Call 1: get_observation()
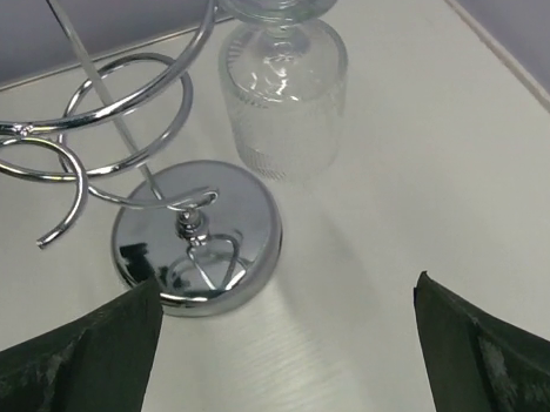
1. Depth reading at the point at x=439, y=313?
4.7 inches
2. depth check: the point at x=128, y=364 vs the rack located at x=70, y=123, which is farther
the rack located at x=70, y=123
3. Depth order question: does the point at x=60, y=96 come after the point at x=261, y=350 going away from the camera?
yes
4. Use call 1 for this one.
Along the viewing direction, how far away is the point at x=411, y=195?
16.4 inches
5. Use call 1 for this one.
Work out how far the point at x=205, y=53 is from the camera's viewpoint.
20.9 inches
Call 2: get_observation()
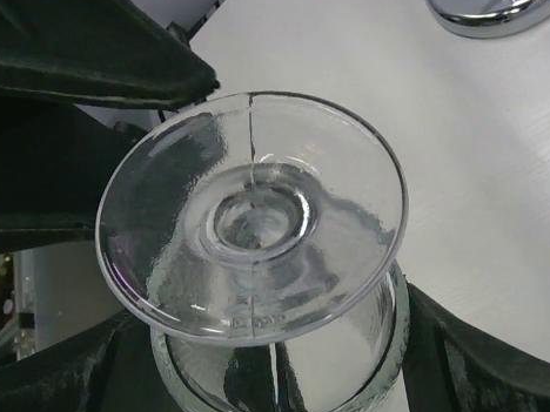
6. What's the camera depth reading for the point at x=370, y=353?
3.9 inches
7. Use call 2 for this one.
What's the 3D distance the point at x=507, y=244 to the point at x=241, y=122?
12.1 inches
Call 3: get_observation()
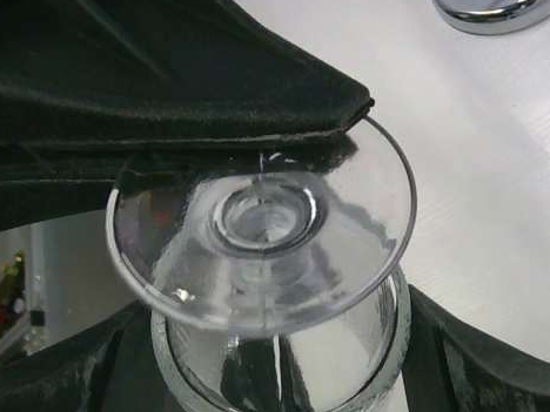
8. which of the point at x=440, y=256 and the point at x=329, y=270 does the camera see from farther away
the point at x=440, y=256
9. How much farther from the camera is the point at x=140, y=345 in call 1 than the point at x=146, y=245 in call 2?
1.8 inches
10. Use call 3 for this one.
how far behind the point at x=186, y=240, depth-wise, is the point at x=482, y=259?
10.3 inches
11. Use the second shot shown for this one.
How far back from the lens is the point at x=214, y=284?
3.2 inches
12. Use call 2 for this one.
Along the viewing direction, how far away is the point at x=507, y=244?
13.3 inches
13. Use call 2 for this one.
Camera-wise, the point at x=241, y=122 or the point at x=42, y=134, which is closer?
the point at x=241, y=122
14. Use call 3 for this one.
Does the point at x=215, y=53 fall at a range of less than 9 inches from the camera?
yes
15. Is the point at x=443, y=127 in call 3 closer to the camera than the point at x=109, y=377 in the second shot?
no
